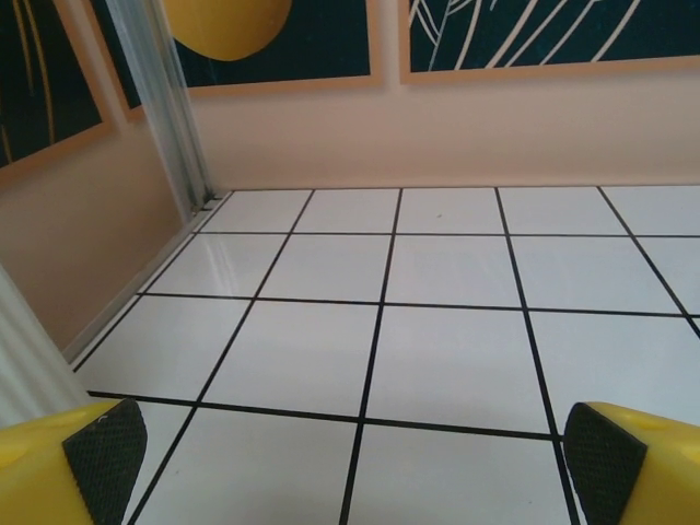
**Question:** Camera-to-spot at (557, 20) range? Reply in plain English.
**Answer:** The camera is 40.1cm from the spot at (557, 20).

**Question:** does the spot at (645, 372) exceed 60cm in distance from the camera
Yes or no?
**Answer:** No.

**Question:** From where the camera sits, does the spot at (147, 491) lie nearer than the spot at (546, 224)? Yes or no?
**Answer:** Yes.

